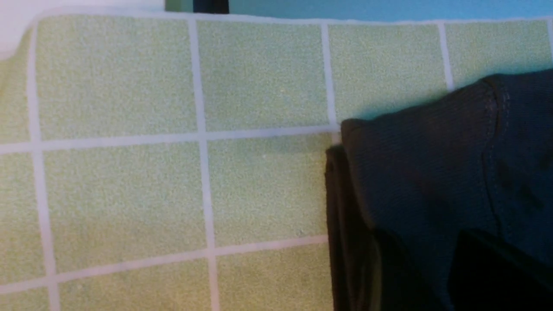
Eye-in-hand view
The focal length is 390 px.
Now determine: the surface at (41, 219) or the surface at (383, 127), which is farther from the camera?
=> The surface at (383, 127).
how much behind the surface at (9, 147) is the surface at (335, 33)
Spell it out.
=> Twenty-two millimetres.
Which one is closer up, the surface at (468, 46) or the surface at (143, 39)?
=> The surface at (143, 39).
Would the surface at (23, 267) be more than 47 millimetres from the camera in this shot? Reply YES or NO.
=> YES.
How far off is the surface at (468, 46) from the surface at (383, 127)? Spell it out.
=> Fifty millimetres.
